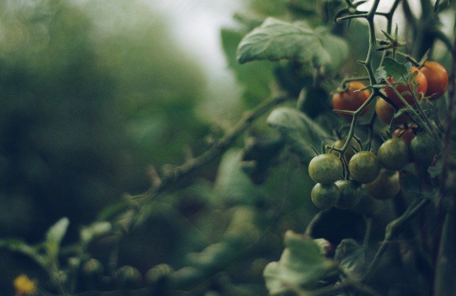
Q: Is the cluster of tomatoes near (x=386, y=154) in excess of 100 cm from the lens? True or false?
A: False.
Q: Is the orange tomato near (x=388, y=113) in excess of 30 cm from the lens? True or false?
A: True.
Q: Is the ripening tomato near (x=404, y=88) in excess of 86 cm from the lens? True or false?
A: False.
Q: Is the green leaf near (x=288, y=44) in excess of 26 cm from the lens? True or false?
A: True.
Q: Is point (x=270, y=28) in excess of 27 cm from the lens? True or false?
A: True.
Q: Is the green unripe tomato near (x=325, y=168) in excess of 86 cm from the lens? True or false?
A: False.
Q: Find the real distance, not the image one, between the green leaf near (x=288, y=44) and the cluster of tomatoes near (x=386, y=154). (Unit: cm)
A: 12.3 cm.
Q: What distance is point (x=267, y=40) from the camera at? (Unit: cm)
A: 49.5 cm.
